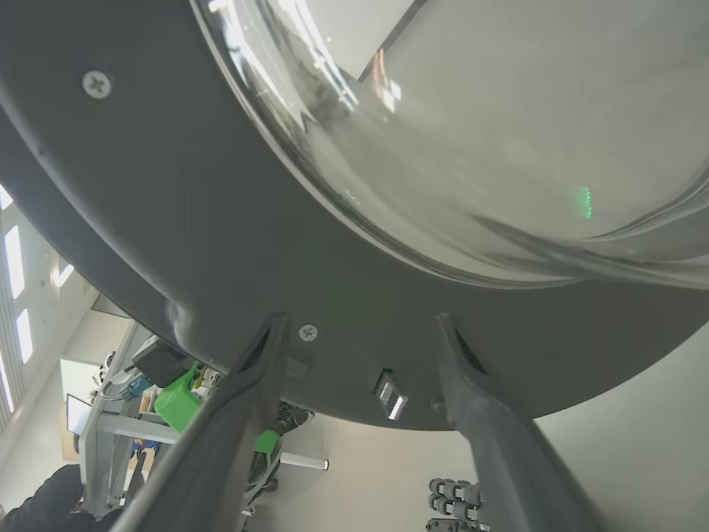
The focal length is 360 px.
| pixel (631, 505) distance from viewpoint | 39 cm |
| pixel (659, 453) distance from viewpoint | 39 cm |
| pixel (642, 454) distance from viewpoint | 40 cm |
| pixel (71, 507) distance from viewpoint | 98 cm |
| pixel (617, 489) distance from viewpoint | 41 cm |
